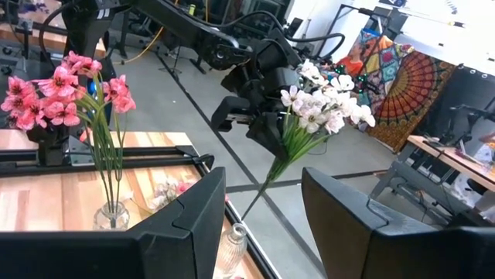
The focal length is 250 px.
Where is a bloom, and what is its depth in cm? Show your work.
Pixel: (59, 85)
Endpoints: (43, 92), (74, 75)
Apparent size = sqrt((74 - 43)^2 + (92 - 75)^2) = 35 px
Physical size: about 4.0 cm
Distance from the camera = focal length * physical size / apparent size = 250 * 4.0 / 35 = 28.6 cm
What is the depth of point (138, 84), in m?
3.297
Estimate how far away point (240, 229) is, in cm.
49.0
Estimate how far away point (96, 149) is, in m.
0.372
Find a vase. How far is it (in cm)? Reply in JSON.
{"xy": [109, 220], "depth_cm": 40.9}
